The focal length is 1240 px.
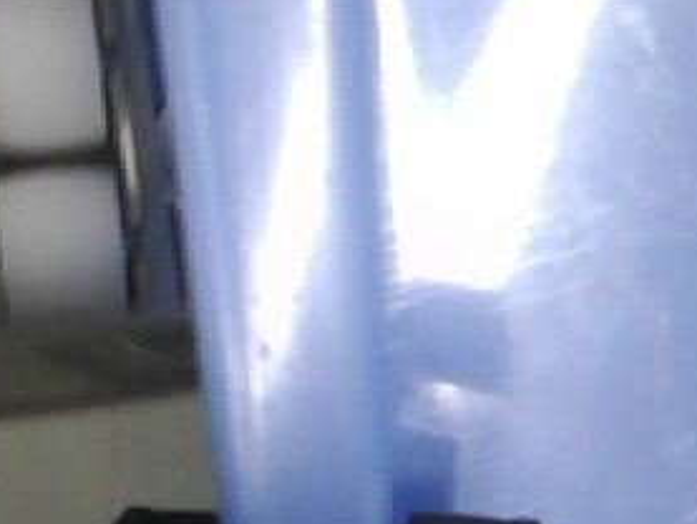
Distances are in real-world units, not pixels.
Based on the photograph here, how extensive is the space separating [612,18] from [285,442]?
7.6 cm

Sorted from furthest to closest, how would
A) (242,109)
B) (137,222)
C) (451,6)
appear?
1. (137,222)
2. (451,6)
3. (242,109)

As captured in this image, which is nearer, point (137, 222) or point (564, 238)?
point (564, 238)

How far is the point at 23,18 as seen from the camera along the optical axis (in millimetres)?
260

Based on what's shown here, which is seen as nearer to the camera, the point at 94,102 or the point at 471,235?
the point at 471,235

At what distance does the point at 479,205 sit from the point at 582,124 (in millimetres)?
15

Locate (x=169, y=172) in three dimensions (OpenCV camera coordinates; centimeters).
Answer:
(-3.7, -1.8, 25.7)

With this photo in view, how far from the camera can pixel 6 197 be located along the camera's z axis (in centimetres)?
25.5

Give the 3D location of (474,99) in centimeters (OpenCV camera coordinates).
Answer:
(1.5, -1.9, 14.8)

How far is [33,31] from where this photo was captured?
0.851 ft

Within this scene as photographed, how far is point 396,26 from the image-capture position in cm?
14.3

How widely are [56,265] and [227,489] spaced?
0.164m

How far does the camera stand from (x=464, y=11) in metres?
0.144

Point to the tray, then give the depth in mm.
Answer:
[534, 112], 149 mm

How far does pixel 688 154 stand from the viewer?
0.156 m

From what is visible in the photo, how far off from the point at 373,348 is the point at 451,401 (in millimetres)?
57

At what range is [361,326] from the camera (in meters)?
0.100

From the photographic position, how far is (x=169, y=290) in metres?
0.249
